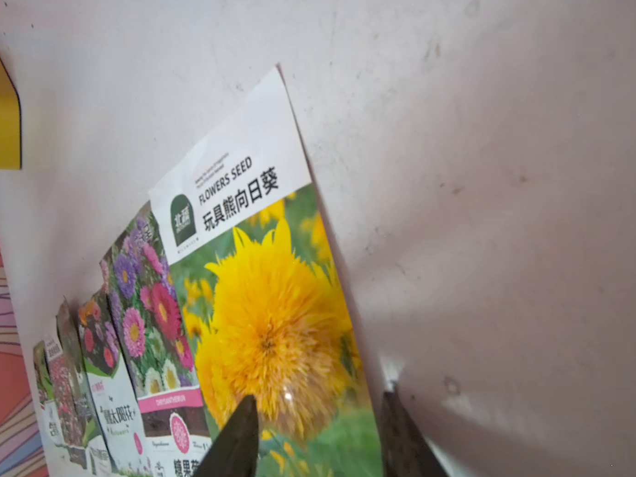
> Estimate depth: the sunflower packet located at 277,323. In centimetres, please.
About 12.5 cm
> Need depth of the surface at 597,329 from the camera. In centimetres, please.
About 6.5 cm
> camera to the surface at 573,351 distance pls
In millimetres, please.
About 69 mm
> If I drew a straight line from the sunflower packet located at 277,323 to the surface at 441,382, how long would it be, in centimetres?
About 6.4 cm
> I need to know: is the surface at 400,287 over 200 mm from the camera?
No
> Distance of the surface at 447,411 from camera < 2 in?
No
